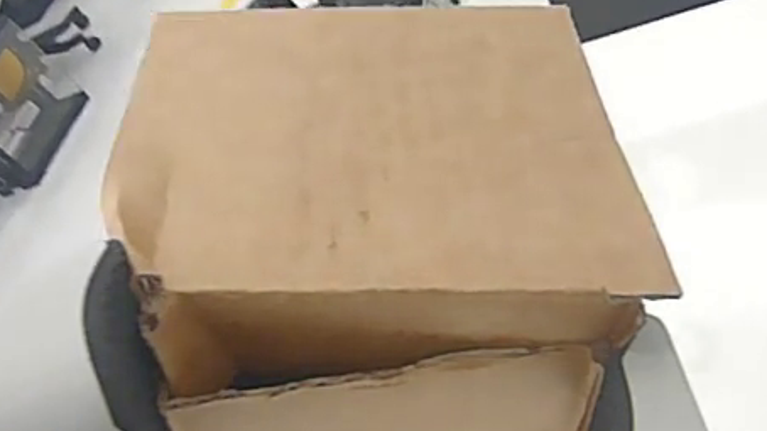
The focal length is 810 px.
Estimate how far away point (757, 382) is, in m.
0.483
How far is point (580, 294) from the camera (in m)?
0.108
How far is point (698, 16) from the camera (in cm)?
67.3
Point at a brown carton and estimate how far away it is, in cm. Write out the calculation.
Pixel: (389, 235)
Endpoints: (140, 294), (664, 254)
Apparent span = sqrt((664 - 140)^2 + (294 - 254)^2) = 526 px
Physical span ≈ 7.2 cm
Distance from the camera = focal length * physical span / apparent span = 810 * 7.2 / 526 = 11.1 cm
